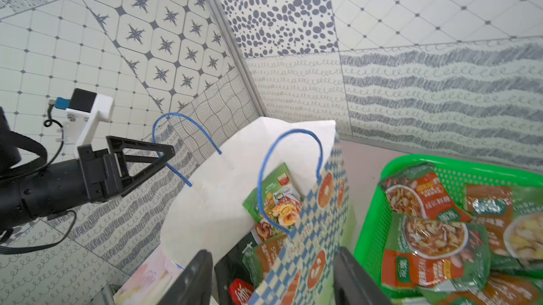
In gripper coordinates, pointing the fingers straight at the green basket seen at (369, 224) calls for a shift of 17.4 cm to the right and 21.6 cm down.
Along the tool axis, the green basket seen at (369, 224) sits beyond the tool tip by 21.7 cm.
